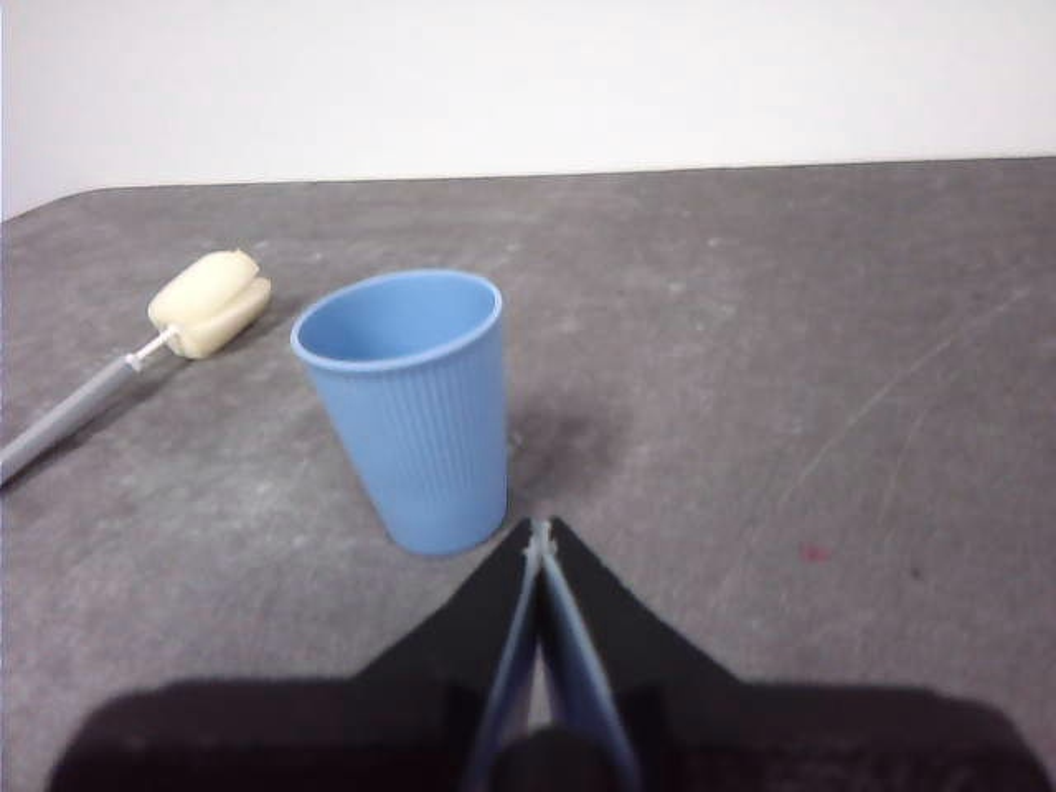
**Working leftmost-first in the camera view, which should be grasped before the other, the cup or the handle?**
the handle

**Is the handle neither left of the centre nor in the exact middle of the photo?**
no

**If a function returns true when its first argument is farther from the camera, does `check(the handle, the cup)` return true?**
yes

